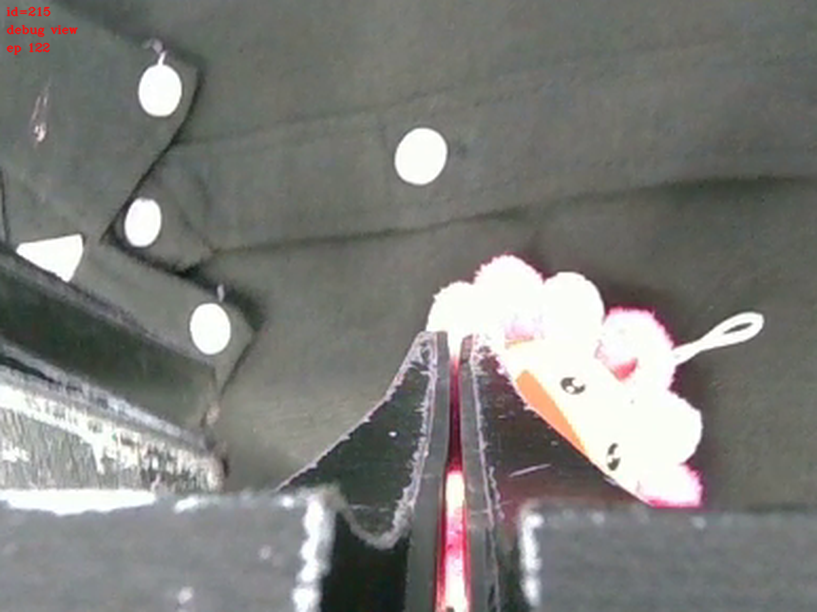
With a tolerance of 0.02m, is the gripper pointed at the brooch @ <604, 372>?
No.
